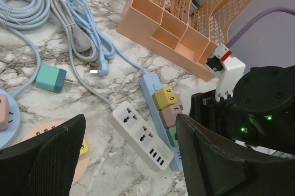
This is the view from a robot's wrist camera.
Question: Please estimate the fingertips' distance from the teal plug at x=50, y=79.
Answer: 248 millimeters

